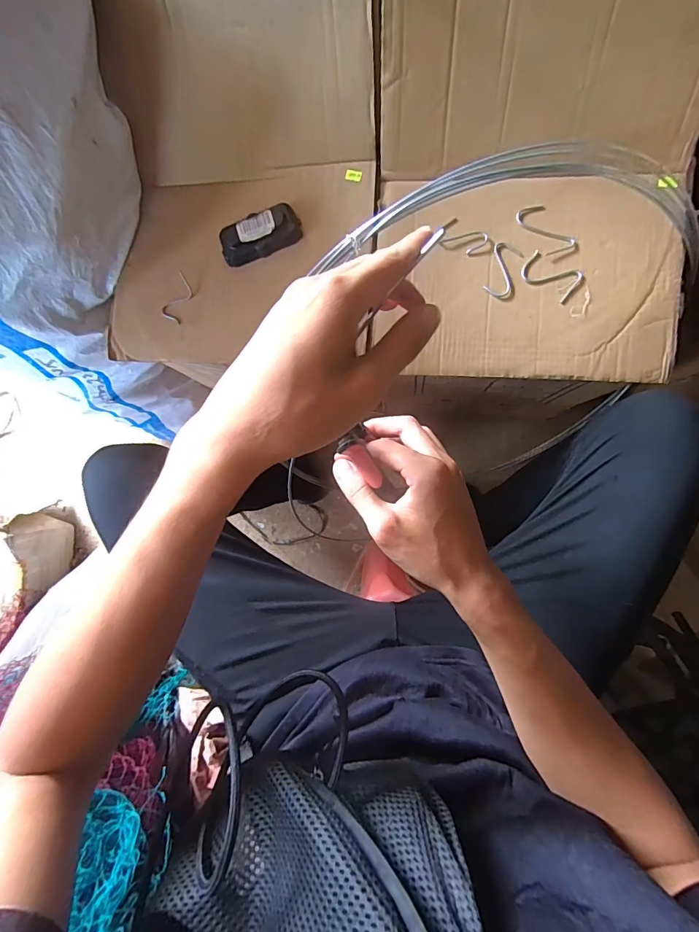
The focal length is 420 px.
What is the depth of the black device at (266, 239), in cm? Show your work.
Opposite edges: (221, 251), (301, 222)
Real size ≈ 11.2 cm
Size in the image = √((301 − 221)² + (251 − 222)²) = 85 px
Distance from the camera = focal length × real size ÷ size in the image = 420 × 11.2 ÷ 85 = 55.3 cm
